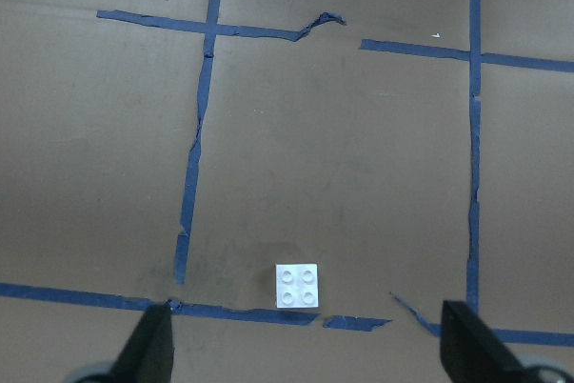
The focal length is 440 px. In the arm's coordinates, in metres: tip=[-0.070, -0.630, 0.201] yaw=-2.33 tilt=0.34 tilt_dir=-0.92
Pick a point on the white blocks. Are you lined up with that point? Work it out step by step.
White blocks: at (299, 284)
Going straight down, the gripper lands at: (275, 284)
Gap right in the picture: about 0.018 m
Gap up in the picture: about 0.000 m
Picture right, in the arm's axes = (cos(yaw), sin(yaw)) = (cos(-2.33), sin(-2.33)) = (-0.688, -0.725)
Picture up, in the arm's axes = (-sin(yaw), cos(yaw)) = (0.725, -0.688)
Move = gap right * picture right + gap up * picture up = 0.018 * (-0.688, -0.725) + 0.000 * (0.725, -0.688) = (-0.012, -0.013) m
Goal = tip + move = (-0.070, -0.630) + (-0.012, -0.013) = (-0.082, -0.643) m
Distance to move = sqrt((-0.012)^2 + (-0.013)^2) = 0.018 m
Lined up (within 0.02 m)? 0.018 < 0.02, so yes
